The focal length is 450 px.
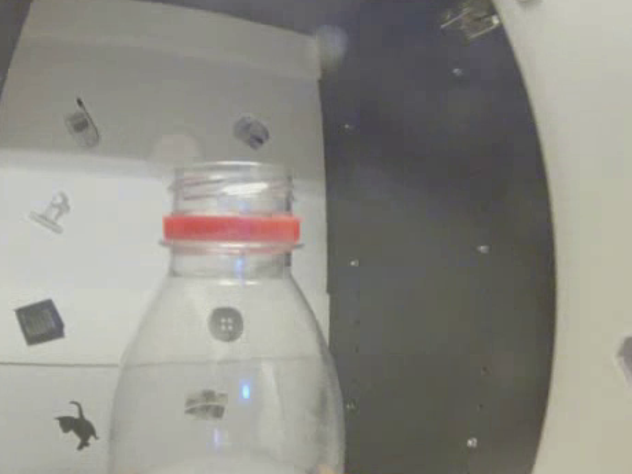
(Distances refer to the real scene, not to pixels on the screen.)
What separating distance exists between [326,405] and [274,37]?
1.868ft

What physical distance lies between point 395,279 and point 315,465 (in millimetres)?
324

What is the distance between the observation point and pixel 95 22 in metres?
0.41

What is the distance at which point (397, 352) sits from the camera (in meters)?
0.39

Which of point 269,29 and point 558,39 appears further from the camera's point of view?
point 269,29

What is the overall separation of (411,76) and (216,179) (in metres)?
0.36

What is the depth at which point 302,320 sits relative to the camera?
0.304 feet

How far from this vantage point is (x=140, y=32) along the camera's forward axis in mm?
440

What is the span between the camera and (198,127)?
46.2cm

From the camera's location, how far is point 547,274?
260 millimetres

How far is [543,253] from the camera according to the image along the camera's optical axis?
10.42 inches

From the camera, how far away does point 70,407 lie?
0.33 m

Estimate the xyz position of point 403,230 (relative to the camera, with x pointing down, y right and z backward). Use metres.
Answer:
(-0.008, 0.081, -0.398)

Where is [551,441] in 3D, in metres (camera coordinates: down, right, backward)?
(0.143, 0.163, -0.227)

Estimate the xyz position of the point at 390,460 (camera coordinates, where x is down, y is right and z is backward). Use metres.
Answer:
(0.236, 0.082, -0.364)

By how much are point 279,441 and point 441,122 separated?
33.8 centimetres

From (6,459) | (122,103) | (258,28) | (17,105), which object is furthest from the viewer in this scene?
(258,28)

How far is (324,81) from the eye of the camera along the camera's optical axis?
0.53 m

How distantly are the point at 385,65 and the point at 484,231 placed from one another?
22.8 centimetres

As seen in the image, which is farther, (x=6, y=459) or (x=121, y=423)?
(x=6, y=459)

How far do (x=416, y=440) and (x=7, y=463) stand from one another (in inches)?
15.05

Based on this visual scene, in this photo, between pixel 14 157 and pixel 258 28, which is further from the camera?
pixel 258 28

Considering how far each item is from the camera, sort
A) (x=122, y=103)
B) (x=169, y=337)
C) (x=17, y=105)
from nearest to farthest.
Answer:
1. (x=169, y=337)
2. (x=17, y=105)
3. (x=122, y=103)
